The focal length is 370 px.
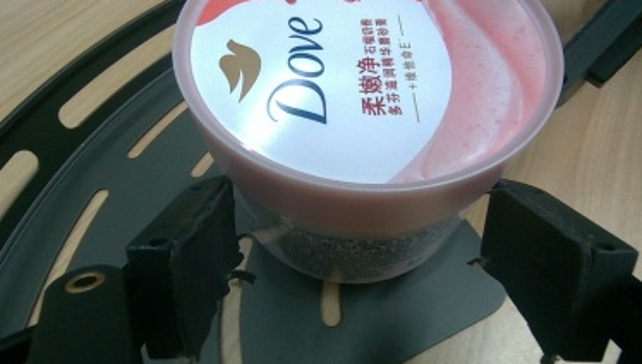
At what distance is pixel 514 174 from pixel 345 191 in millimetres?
141

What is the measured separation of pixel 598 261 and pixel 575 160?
0.14 m

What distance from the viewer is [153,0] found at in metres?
0.28

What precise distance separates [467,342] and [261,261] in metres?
0.09

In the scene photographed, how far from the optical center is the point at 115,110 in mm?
214

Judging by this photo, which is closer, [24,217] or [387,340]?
[387,340]

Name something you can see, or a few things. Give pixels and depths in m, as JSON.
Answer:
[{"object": "jar", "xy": [366, 103], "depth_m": 0.074}]

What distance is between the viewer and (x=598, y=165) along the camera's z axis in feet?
0.57

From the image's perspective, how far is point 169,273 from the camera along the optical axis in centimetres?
6.4

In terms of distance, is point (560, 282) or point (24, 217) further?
point (24, 217)

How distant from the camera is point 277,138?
70 millimetres

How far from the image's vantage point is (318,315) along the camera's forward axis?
145 millimetres

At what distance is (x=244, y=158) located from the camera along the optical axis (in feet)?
0.23

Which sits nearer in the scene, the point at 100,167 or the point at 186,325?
the point at 186,325

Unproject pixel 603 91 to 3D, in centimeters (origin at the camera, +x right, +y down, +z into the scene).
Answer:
(15.3, -4.9, 20.0)

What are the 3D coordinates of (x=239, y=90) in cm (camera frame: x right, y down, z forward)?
(-1.6, -1.8, 7.5)

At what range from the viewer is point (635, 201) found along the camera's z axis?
16.2cm

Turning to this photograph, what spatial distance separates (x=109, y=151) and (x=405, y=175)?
0.19m
